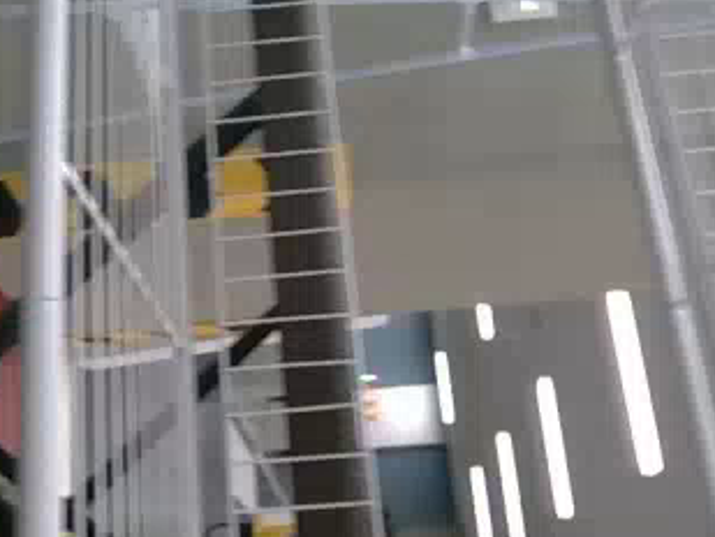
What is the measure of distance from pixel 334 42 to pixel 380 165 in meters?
0.281

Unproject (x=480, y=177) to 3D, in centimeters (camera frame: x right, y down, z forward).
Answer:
(21.8, -16.5, 172.6)

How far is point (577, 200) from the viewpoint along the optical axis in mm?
1861

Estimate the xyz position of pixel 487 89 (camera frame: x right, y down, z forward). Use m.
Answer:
(0.230, -0.325, 1.731)

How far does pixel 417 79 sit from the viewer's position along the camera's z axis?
1742 mm

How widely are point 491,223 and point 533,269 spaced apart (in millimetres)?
297

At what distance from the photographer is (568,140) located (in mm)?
1687

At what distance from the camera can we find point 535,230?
1.962 metres

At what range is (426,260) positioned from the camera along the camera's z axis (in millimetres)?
2035

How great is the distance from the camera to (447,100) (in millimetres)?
1723

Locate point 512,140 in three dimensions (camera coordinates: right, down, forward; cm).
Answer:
(27.0, -22.6, 169.0)

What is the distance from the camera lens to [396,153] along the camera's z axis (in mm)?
1684

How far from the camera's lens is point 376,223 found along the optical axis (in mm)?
1852

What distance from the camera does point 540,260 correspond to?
2.103 metres
